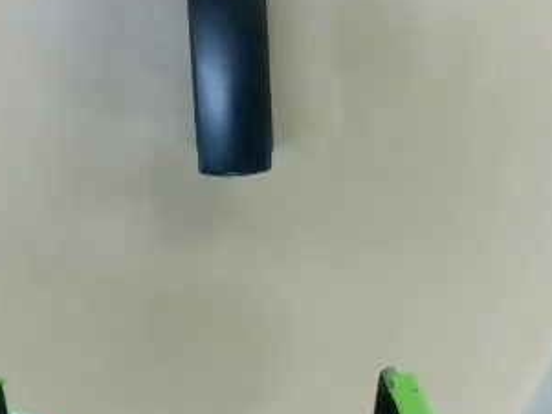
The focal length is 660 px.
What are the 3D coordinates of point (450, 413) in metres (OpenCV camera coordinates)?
(0.104, 0.120, 0.370)

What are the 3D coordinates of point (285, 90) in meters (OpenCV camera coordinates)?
(0.005, -0.051, 0.289)

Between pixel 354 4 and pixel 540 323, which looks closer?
pixel 354 4

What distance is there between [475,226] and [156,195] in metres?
0.16

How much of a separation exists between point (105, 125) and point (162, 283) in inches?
3.30

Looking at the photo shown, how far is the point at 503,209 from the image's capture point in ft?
1.05

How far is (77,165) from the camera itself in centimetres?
29.6

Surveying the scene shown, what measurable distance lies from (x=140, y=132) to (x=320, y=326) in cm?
13.4

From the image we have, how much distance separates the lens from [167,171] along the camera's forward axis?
30.0cm

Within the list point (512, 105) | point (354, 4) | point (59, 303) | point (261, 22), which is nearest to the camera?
point (261, 22)

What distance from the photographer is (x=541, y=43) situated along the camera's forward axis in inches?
11.32

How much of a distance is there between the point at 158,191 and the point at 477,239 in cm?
15.9

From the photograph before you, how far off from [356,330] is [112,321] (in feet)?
0.41

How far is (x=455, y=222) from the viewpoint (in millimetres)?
320

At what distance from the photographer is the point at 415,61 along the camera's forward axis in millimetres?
287

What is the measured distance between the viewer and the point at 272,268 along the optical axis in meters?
0.32

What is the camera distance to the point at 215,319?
33.3 cm

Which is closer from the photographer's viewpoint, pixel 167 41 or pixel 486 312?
pixel 167 41

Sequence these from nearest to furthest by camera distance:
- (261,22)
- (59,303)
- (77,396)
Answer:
1. (261,22)
2. (59,303)
3. (77,396)

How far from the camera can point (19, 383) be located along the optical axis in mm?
343

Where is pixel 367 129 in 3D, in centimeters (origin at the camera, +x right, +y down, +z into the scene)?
(4.2, -3.5, 29.8)

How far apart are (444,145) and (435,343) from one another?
0.363 feet

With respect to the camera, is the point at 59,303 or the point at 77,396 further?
the point at 77,396
